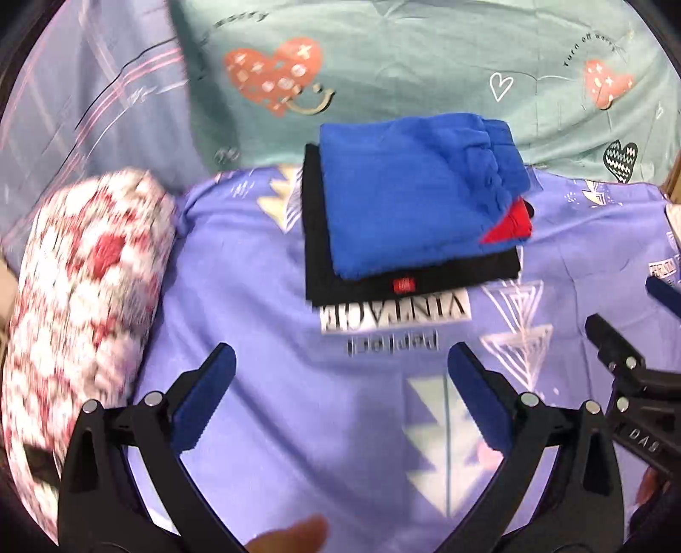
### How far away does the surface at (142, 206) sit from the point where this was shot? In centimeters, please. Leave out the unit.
30

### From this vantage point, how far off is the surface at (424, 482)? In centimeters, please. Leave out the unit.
19

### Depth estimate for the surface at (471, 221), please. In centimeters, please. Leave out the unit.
22

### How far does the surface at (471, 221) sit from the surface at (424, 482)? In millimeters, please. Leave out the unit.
259

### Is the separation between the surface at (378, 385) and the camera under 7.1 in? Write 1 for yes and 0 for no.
0

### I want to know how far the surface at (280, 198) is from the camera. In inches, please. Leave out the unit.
15

